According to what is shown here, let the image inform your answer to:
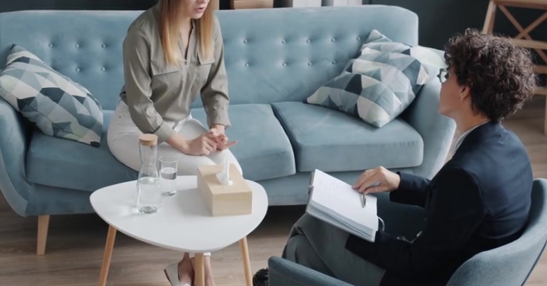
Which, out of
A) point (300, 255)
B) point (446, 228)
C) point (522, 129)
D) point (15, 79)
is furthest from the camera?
point (522, 129)

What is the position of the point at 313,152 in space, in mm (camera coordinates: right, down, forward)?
(153, 37, 3456)

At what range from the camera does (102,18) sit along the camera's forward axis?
12.4 feet

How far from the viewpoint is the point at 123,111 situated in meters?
3.29

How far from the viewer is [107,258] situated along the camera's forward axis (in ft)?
9.71

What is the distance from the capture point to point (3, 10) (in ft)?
15.1

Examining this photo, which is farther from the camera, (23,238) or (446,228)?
(23,238)

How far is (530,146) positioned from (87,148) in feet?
7.93

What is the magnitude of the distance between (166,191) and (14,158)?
77cm

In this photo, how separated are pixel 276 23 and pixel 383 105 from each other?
671 mm

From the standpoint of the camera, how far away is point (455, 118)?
2.35 m

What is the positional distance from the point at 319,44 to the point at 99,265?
139 cm

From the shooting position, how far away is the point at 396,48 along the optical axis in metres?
3.81

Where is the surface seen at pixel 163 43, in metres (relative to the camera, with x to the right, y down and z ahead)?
(-0.39, -0.35, 3.14)

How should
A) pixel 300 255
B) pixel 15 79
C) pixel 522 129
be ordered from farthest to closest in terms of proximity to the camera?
pixel 522 129 → pixel 15 79 → pixel 300 255

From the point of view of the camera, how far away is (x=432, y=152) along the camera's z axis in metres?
3.57

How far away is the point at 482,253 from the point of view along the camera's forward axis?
2031 mm

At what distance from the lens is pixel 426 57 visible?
378cm

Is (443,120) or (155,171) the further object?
(443,120)

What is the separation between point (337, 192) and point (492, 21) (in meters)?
2.68

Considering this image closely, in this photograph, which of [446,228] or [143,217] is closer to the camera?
[446,228]

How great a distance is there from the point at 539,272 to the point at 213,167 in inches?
56.1

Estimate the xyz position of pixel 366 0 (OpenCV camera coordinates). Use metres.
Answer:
(0.53, -0.81, 5.04)
